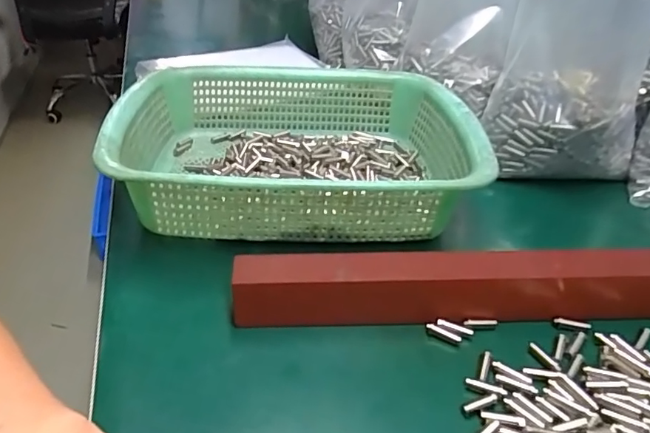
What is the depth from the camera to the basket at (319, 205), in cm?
43.4
